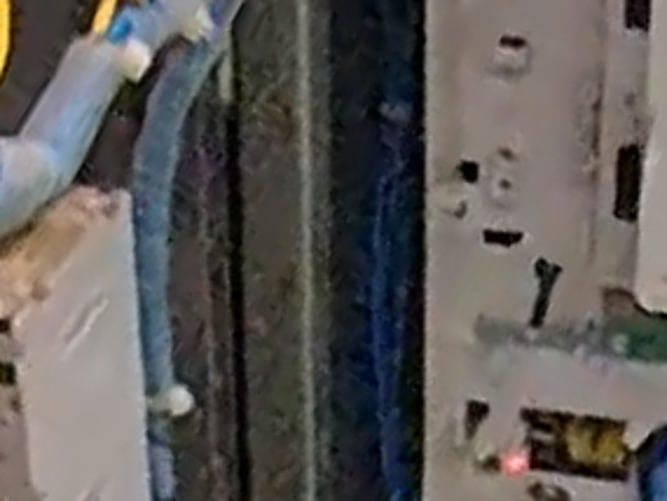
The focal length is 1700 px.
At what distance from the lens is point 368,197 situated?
48.4 cm

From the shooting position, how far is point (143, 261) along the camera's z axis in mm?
395

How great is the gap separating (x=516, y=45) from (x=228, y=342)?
13.5 cm

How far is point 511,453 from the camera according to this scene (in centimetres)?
58.3

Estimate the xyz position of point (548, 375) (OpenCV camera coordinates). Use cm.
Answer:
(6.9, 4.1, 56.2)

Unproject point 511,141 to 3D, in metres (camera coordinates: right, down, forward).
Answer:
(0.054, -0.033, 0.530)

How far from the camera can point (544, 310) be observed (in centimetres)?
54.6

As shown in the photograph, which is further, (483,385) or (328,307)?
(483,385)

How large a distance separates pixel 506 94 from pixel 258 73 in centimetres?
11.7

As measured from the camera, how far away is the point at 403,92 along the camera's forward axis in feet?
1.576

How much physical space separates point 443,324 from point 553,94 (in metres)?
0.085

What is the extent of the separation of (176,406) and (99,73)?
0.435 ft

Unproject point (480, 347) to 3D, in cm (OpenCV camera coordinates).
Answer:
(4.7, 3.1, 55.8)

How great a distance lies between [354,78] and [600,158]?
0.297 feet

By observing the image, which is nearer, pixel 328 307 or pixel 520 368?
pixel 328 307

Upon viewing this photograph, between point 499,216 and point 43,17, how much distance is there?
9.09 inches

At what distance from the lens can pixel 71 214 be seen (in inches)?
14.36

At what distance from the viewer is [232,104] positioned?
16.76 inches

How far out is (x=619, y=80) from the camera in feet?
1.649

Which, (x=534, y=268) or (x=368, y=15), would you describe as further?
(x=534, y=268)

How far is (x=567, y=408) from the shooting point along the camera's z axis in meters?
0.564
